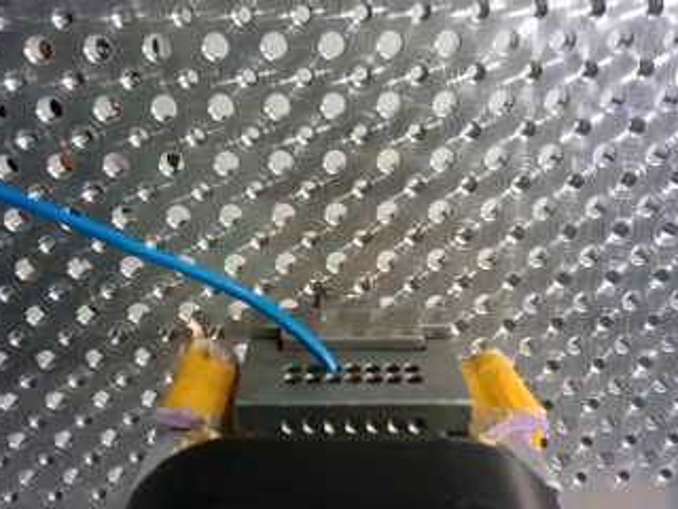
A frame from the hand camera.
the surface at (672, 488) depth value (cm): 29.6
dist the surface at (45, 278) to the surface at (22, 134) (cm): 5.6
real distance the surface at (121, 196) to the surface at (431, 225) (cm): 11.8
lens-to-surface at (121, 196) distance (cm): 24.0
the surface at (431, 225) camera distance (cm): 24.7
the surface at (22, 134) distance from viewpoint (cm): 23.1
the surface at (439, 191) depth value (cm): 24.2
